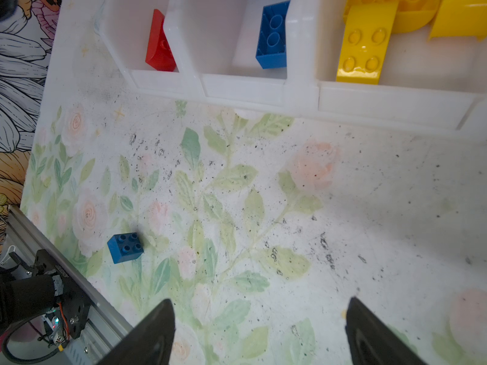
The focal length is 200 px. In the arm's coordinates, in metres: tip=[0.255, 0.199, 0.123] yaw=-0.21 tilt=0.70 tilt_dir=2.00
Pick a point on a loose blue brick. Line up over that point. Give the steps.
Loose blue brick: at (125, 248)
Spot straight below the gripper: (311, 257)
Gap right in the image: about -0.245 m
Gap up in the image: about -0.005 m (measured parallel to the ground, though from here the point appears above the landing spot)
Image right, in the arm's axes = (cos(yaw), sin(yaw)) = (cos(-0.21), sin(-0.21)) = (0.978, -0.208)
Image up, in the arm's axes = (-sin(yaw), cos(yaw)) = (0.208, 0.978)
Move = gap right * image right + gap up * image up = -0.245 * (0.978, -0.208) + (-0.005) * (0.208, 0.978) = (-0.241, 0.046) m
Goal = tip + move = (0.255, 0.199) + (-0.241, 0.046) = (0.014, 0.245) m
Length of the move = sqrt((-0.241)^2 + 0.046^2) = 0.245 m
Already lined up (within 0.02 m)? 0.245 >= 0.02, so no
